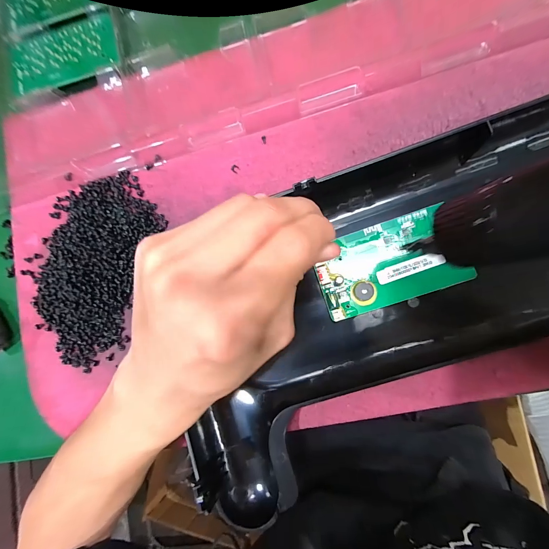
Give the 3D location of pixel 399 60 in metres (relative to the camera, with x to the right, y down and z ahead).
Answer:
(0.102, -0.174, 0.241)

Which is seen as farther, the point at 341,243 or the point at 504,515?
the point at 504,515

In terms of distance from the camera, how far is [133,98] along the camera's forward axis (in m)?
0.274

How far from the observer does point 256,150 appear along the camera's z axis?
0.249 metres

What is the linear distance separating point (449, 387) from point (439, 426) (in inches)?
8.49

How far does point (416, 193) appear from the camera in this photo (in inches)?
8.35

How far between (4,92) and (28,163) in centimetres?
6.8

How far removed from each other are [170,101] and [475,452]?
1.714 feet

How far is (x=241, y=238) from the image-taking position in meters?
0.109

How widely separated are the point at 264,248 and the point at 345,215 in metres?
0.138

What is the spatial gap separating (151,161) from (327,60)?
0.572ft

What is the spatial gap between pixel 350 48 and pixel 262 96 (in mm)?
84

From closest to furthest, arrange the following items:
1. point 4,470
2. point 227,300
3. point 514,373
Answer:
point 227,300 → point 514,373 → point 4,470

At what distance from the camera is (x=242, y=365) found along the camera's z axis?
0.386ft

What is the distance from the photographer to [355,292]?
0.683 feet

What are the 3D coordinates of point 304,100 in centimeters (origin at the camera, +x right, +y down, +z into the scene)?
(2.6, -14.4, 24.6)

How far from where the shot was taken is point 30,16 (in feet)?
0.941

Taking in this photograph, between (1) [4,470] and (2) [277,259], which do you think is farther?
(1) [4,470]

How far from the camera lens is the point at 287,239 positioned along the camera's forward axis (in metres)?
0.110

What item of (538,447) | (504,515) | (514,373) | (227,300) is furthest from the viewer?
(538,447)

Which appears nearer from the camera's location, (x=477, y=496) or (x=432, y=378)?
(x=432, y=378)

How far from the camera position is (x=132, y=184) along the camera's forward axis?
0.258m

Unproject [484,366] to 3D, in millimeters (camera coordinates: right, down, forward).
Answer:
(150, 66, 199)
